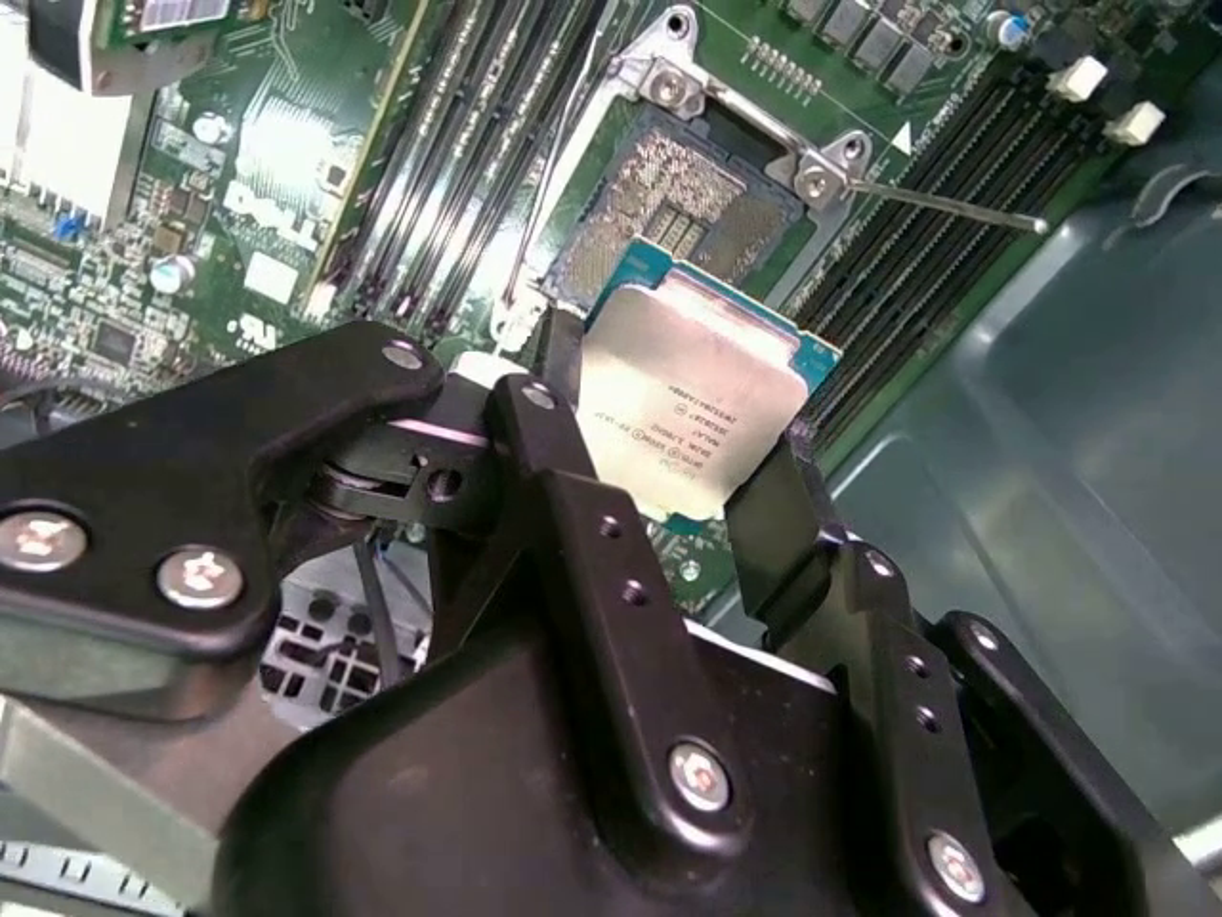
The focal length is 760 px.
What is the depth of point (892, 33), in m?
0.178
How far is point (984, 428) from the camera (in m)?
0.206
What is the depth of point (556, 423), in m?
0.107
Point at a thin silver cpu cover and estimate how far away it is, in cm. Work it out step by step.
Pixel: (697, 373)
Edge pixels: (584, 339), (769, 448)
Apparent span = √((769 - 584)² + (448 - 339)²) = 215 px
Physical span ≈ 4.2 cm
Depth = focal length × physical span / apparent span = 760 × 4.2 / 215 = 14.8 cm
